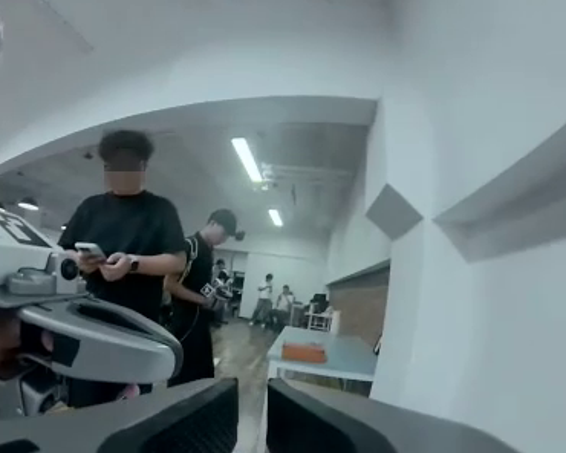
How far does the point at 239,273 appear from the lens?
5.12m

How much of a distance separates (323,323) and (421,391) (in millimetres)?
3978

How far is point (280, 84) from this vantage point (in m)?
1.26

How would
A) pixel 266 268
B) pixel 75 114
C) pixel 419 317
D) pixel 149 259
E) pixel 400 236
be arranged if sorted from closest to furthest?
1. pixel 419 317
2. pixel 149 259
3. pixel 400 236
4. pixel 75 114
5. pixel 266 268

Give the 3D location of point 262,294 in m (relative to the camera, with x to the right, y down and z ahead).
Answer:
(-0.452, 1.525, 4.972)

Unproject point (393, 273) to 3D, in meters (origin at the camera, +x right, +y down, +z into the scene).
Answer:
(0.592, 0.232, 1.155)

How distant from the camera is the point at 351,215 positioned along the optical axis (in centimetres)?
334.7

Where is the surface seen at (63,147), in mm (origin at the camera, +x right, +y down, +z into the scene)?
(-2107, -878, 1658)

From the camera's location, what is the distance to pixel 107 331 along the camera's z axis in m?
0.10

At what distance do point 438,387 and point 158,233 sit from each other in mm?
1352

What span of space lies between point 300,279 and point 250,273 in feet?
3.80

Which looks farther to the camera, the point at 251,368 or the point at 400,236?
the point at 251,368

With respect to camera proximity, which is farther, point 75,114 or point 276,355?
point 75,114

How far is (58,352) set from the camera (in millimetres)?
81

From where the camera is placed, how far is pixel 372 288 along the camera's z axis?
2.27 meters

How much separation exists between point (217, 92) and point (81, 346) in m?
1.54

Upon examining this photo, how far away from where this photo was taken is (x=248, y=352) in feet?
11.18

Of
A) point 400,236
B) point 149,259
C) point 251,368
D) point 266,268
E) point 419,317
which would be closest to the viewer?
point 419,317

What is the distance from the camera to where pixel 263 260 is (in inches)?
202.64

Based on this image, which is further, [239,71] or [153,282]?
[239,71]

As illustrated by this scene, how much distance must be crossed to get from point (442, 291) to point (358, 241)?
183.2 centimetres

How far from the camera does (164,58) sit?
147.1cm

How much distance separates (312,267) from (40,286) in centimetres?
507.6
